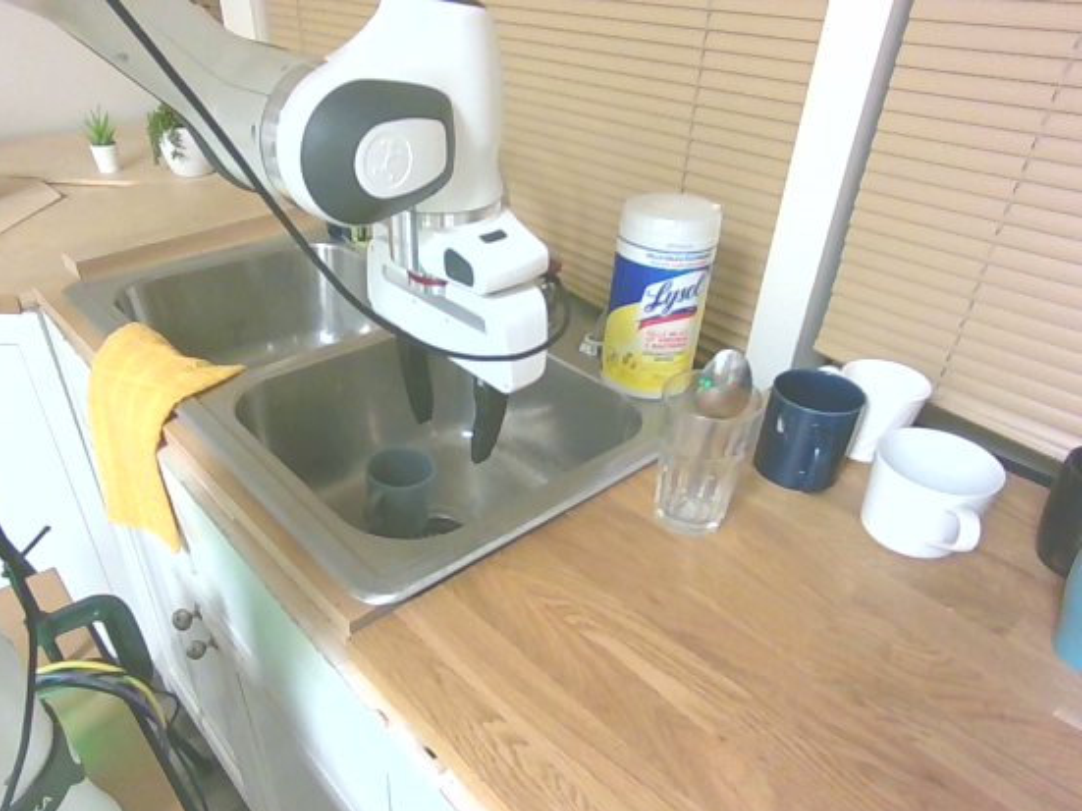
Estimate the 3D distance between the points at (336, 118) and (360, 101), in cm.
1.7
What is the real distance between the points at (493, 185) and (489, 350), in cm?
11.6
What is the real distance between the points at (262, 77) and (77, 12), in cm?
10.7
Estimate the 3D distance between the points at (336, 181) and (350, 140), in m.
0.025
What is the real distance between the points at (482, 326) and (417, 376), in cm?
13.5
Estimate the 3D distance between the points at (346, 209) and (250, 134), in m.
0.083
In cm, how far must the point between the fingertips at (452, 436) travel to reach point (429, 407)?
4.2
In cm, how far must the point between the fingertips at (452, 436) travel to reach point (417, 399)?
4.8
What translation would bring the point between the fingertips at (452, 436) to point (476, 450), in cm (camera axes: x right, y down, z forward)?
2.0, 1.4, -4.5
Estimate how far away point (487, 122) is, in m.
0.515
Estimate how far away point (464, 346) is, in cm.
59.7
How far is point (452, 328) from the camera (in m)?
0.602
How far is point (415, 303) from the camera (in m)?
0.633
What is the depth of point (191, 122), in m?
0.512
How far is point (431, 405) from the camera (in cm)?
72.3
